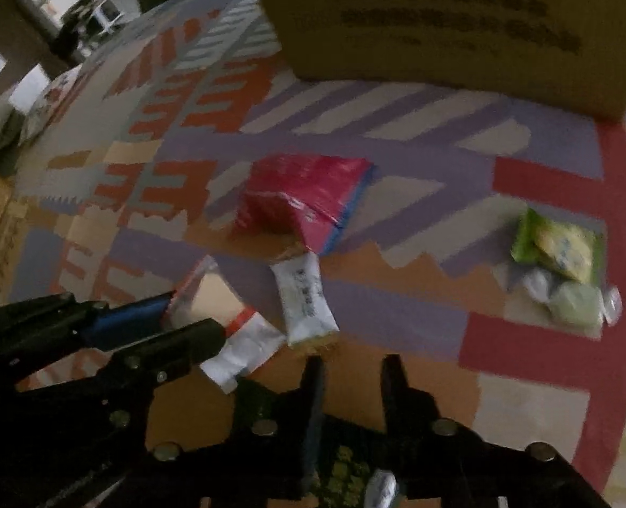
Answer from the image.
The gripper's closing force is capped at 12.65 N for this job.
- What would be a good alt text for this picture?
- Black gripper fingers reach toward small wrapped treats scattered on a colorful patterned cloth.
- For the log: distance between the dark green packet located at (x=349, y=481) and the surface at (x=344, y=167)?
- 143 millimetres.
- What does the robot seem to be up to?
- It seems to be picking up or sorting small wrapped items from the cloth-covered surface.
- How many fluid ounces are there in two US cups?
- Two US cups hold 16 US fluid ounces.
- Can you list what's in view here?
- There are several small wrapped snacks or candies, a brown cardboard box, a patterned tablecloth and black gripper parts.
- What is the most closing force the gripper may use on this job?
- 12.65 N
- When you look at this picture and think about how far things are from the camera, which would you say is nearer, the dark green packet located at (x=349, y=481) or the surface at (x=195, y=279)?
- The dark green packet located at (x=349, y=481).
